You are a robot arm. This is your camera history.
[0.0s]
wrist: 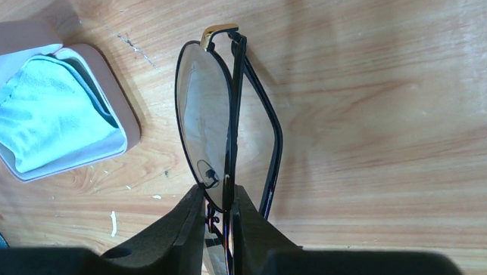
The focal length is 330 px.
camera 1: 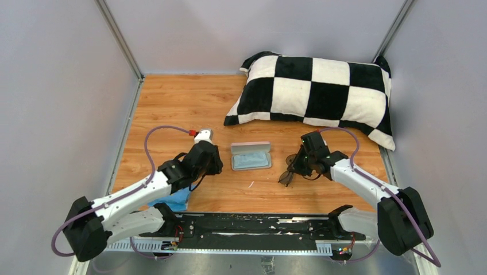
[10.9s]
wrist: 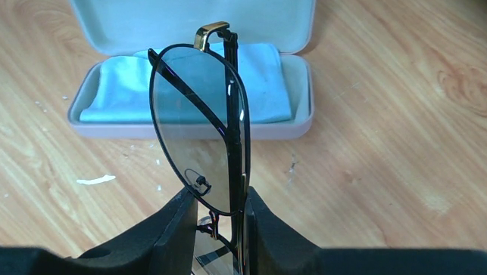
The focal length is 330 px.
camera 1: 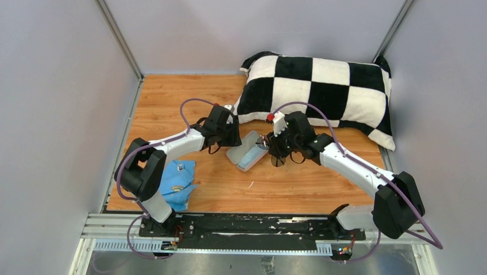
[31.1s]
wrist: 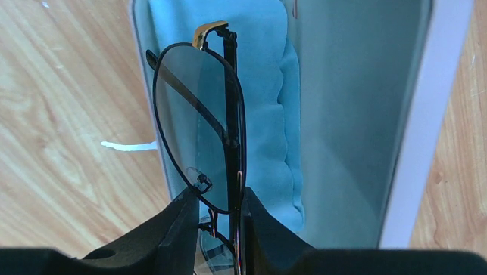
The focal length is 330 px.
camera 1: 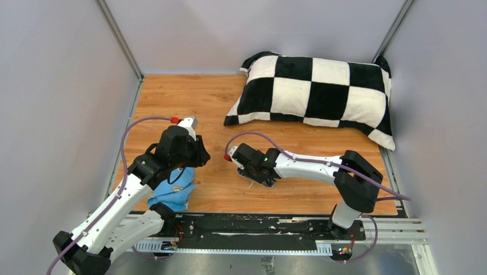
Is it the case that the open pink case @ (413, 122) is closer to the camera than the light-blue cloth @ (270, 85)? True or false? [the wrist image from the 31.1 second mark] true
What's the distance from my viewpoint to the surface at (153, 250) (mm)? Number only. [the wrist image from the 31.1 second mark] 74
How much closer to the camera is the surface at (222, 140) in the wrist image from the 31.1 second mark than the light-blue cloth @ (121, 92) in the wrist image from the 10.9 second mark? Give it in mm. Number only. 97
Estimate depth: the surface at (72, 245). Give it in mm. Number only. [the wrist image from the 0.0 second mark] 317
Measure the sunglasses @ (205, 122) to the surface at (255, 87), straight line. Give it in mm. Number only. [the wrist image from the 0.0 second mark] 34
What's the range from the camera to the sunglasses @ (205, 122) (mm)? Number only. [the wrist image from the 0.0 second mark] 135
